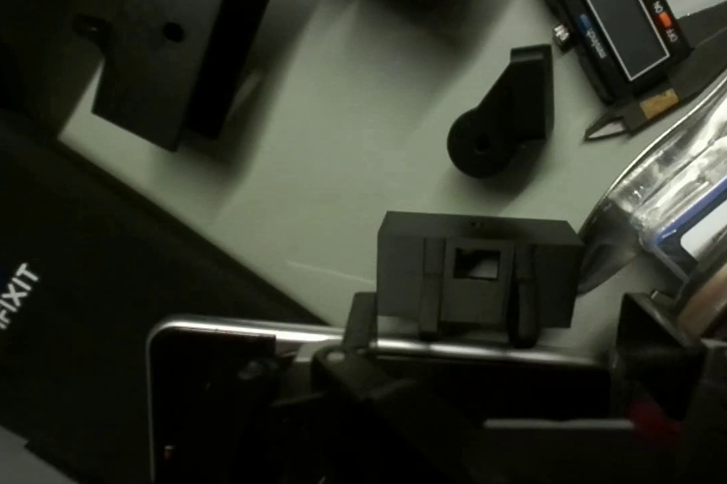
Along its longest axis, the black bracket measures 4.5 cm.
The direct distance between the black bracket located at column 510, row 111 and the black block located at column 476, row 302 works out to 6.4 cm.
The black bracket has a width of 2.5 cm.
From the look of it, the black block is 15.9 cm from the camera.
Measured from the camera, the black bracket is 16.3 cm away.
